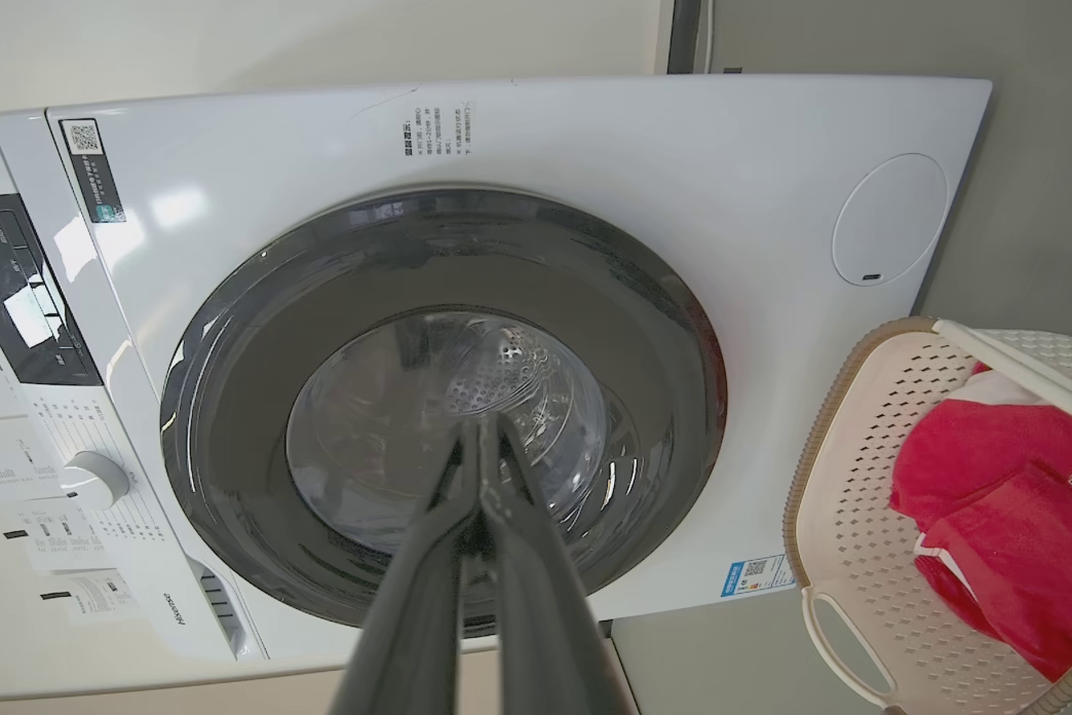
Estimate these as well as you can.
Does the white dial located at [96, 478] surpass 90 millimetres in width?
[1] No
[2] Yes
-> [1]
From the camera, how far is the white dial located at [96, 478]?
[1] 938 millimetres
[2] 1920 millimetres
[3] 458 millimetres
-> [3]
